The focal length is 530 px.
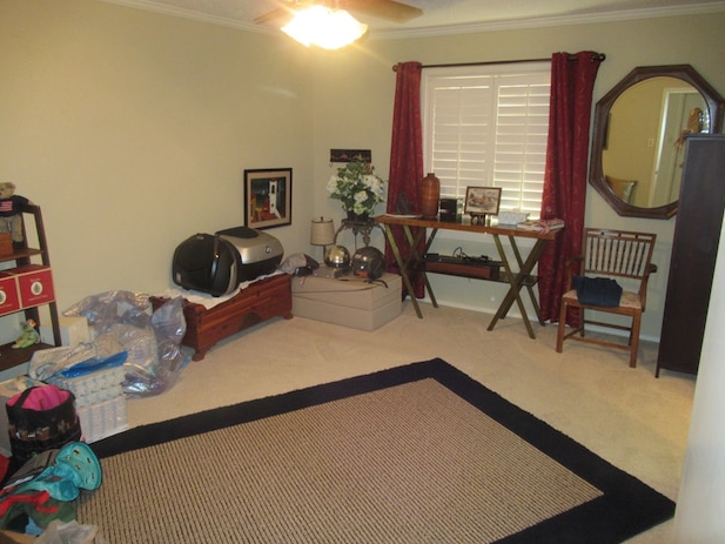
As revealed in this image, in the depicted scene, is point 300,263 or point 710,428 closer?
point 710,428

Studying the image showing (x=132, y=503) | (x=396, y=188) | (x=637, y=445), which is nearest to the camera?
(x=132, y=503)

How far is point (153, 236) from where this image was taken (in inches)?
153

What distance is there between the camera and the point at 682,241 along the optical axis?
10.7 feet

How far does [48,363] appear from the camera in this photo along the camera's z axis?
9.25 ft

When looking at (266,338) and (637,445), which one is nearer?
(637,445)

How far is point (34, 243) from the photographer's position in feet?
10.4

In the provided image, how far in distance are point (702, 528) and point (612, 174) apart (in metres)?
3.22

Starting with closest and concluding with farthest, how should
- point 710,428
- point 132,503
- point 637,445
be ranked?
1. point 710,428
2. point 132,503
3. point 637,445

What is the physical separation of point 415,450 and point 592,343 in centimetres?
194

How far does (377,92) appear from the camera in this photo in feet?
15.8

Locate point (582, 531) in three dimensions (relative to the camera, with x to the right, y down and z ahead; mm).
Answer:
(889, 1050, 2140)

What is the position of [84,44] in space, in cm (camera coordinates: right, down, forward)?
(-172, -141, 325)

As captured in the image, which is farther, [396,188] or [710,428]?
[396,188]

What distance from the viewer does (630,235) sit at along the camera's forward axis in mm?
3977

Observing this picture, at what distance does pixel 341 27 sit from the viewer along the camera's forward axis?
2151mm

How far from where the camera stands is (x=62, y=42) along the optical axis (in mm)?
3145

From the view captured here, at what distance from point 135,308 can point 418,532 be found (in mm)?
2516

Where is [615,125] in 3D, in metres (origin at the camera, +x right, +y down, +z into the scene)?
(1.89, -1.10, 3.95)

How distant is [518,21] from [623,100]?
1.00 metres

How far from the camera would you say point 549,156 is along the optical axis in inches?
163

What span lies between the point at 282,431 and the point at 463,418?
1.01 meters

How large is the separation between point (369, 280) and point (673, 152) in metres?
2.45
